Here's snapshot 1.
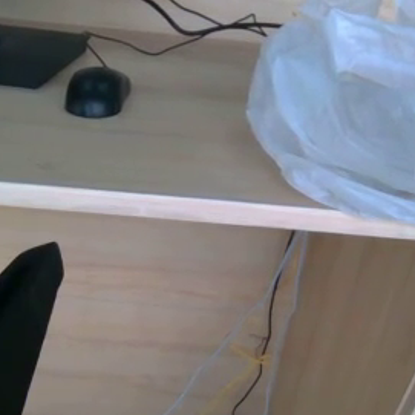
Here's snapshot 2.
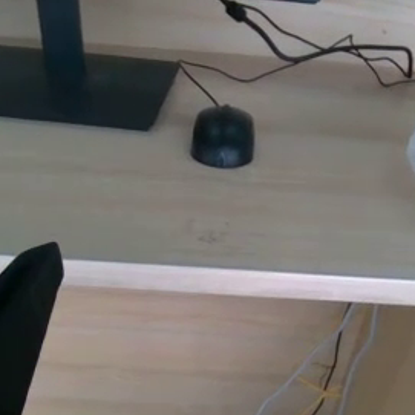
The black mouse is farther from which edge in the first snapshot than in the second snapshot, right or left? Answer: Right
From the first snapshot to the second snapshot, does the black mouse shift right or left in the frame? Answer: Right
